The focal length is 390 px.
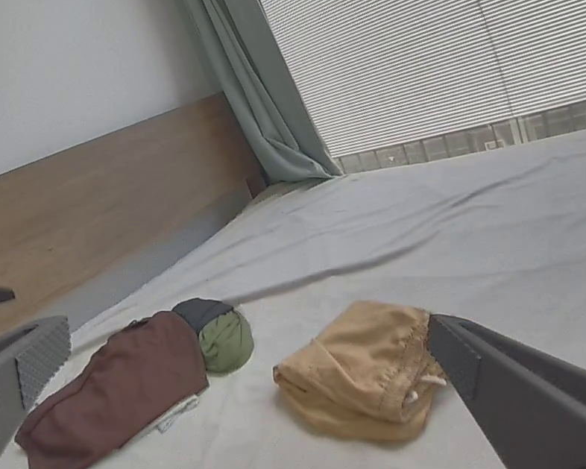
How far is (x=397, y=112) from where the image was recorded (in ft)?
4.561

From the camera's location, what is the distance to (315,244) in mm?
1077

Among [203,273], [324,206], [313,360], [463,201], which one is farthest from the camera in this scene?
[324,206]

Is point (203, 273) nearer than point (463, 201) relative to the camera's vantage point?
No

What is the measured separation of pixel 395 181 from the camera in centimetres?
128.5

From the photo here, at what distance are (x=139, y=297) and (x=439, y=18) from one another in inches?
52.34

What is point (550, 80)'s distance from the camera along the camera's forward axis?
43.26 inches

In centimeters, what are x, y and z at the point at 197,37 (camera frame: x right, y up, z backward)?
(-40.5, 82.7, -146.6)

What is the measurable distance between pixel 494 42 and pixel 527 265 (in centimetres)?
85.6

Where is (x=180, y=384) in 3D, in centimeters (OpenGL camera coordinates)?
(-19.6, -27.9, -69.0)

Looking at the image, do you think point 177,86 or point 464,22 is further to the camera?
point 177,86

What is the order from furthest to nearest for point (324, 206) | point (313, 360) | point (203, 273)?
point (324, 206) → point (203, 273) → point (313, 360)

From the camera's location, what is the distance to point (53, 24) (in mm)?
1011

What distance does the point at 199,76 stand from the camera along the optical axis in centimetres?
151.1

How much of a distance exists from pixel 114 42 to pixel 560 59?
156.8 cm

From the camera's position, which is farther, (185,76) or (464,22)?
(185,76)

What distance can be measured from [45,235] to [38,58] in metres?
0.574

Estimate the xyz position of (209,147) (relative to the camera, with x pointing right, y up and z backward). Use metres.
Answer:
(-0.338, 0.346, -1.513)

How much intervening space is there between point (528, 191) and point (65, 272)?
49.48 inches

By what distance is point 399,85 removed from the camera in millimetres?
1336

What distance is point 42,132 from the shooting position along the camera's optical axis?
1011 mm

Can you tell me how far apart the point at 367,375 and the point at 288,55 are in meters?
1.320

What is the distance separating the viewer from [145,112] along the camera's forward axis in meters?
1.313
